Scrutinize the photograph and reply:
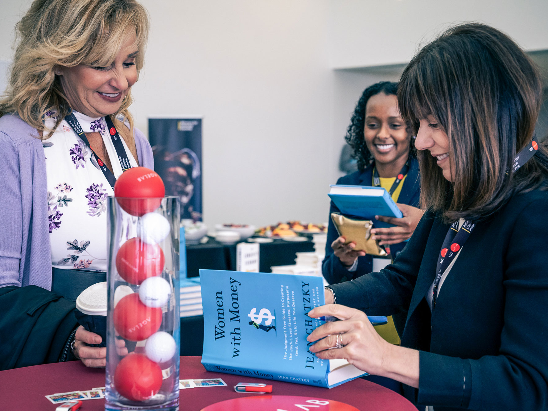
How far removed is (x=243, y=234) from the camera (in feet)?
14.0

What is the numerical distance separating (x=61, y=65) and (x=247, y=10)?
6130 millimetres

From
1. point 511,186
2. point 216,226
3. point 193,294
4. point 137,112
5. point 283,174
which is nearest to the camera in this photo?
point 511,186

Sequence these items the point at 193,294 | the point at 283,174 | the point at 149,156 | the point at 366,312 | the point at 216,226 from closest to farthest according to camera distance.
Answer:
the point at 366,312
the point at 149,156
the point at 193,294
the point at 216,226
the point at 283,174

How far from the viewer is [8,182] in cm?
130

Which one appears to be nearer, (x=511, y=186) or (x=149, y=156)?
(x=511, y=186)

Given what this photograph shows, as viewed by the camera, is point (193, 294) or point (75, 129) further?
point (193, 294)

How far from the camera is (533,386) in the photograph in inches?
36.1

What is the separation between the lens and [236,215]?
23.6 feet

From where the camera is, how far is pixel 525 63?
1.01 m

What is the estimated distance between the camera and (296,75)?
768 centimetres

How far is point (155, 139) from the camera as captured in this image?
606cm

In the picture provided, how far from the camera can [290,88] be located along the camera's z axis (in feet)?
25.0

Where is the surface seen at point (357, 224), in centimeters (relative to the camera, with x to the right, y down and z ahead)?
(33, 7, 188)

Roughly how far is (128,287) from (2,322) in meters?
0.51

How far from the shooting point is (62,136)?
1484 millimetres

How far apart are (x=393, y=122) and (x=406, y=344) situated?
126 centimetres

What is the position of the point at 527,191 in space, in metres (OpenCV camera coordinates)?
(0.53, -0.03, 0.99)

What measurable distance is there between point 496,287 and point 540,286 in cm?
11

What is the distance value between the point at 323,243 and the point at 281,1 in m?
5.06

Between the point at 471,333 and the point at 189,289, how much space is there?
177 centimetres

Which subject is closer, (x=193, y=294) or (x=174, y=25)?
(x=193, y=294)

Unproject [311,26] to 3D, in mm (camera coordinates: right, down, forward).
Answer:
(615, -2915, 7854)
